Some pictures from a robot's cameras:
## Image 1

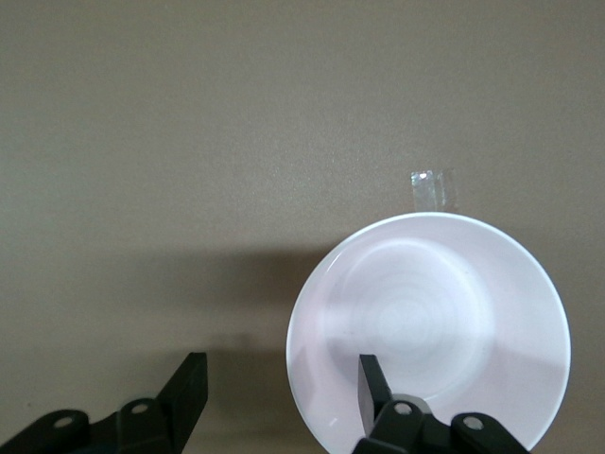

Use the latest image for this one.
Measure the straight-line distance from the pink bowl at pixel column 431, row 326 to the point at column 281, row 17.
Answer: approximately 182 mm
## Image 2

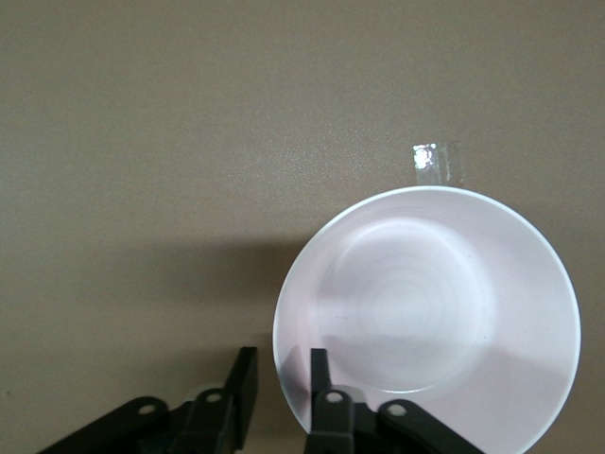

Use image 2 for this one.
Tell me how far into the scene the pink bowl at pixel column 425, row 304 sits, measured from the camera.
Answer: approximately 183 mm
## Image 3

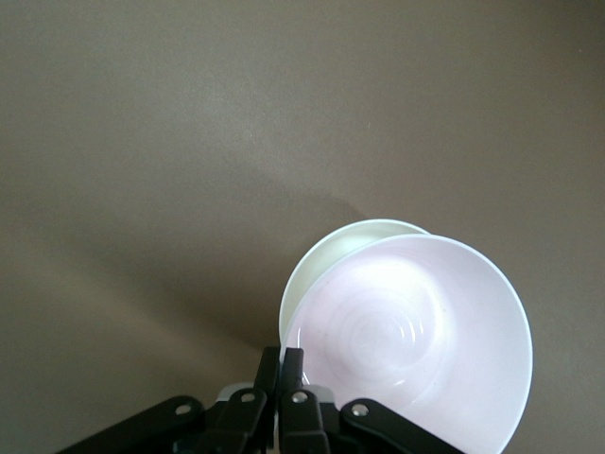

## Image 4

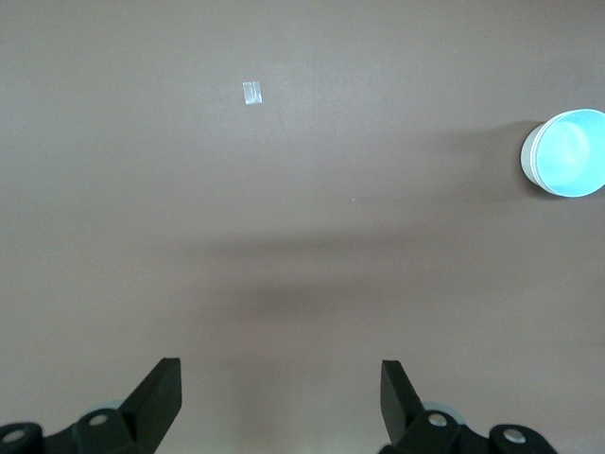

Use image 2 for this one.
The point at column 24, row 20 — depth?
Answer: approximately 181 mm
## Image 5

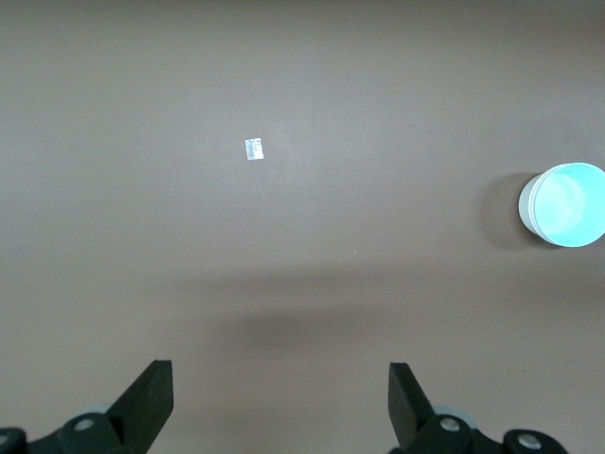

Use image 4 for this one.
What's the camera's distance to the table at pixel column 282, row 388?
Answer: approximately 635 mm
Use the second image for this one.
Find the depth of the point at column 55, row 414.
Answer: approximately 195 mm
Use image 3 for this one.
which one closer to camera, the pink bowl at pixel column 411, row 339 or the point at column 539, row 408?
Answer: the pink bowl at pixel column 411, row 339
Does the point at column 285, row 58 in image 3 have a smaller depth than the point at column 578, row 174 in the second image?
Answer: no
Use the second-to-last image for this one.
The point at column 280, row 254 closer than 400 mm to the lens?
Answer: no
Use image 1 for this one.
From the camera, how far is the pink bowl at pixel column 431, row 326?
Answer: approximately 195 mm
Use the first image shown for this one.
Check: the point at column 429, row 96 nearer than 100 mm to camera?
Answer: no
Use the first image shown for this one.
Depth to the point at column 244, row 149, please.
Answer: approximately 196 mm
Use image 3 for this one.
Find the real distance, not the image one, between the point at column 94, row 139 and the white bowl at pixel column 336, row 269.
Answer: approximately 170 mm
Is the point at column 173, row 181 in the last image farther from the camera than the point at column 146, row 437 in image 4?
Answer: yes
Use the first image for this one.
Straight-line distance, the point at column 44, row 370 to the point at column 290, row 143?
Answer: approximately 188 mm
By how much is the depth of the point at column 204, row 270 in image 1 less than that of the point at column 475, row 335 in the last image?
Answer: 385 mm
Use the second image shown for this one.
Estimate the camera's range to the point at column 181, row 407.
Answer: approximately 120 mm
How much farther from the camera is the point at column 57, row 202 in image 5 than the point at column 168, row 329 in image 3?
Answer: 301 mm
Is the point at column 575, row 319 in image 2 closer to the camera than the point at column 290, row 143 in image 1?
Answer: yes
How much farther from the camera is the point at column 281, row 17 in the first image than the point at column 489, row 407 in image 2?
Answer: 30 mm
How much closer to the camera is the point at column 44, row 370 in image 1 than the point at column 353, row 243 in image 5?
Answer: 358 mm
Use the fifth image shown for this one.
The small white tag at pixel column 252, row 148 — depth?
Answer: approximately 543 mm
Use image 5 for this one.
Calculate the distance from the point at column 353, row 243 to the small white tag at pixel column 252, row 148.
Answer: approximately 208 mm
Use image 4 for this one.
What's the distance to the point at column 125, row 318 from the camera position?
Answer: approximately 607 mm
